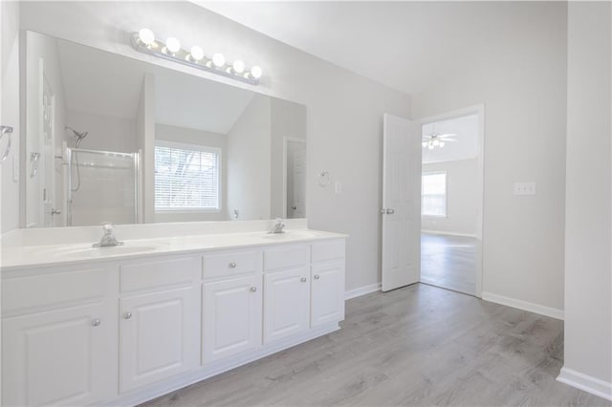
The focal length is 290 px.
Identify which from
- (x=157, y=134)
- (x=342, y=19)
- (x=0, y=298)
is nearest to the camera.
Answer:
(x=0, y=298)

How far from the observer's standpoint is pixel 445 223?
8727 millimetres

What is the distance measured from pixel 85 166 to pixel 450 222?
29.2 ft

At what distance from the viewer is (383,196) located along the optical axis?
128 inches

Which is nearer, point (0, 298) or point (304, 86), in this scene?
point (0, 298)

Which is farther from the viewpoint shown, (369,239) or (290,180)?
(369,239)

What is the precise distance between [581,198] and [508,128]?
5.01 feet

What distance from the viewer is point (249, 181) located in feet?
7.70

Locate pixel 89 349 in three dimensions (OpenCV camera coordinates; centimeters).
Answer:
(-97, 65, 128)

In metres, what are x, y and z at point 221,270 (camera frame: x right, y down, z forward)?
(-0.49, 0.39, 1.67)

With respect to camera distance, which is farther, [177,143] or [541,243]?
[541,243]

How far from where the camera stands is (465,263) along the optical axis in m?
4.55

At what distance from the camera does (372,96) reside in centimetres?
329

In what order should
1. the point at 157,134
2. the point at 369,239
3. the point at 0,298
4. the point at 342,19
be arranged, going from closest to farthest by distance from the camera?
the point at 0,298
the point at 157,134
the point at 342,19
the point at 369,239

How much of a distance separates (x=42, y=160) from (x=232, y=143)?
114cm

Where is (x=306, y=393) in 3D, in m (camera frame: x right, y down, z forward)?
(0.00, 1.03, 1.56)

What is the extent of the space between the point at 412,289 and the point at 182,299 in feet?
8.78

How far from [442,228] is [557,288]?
21.4 ft

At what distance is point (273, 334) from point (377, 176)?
2149 mm

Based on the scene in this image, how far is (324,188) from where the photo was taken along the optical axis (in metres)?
2.86

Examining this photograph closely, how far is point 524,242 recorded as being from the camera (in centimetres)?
278

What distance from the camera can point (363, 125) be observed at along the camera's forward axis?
3.20 meters

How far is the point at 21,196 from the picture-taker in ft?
4.89
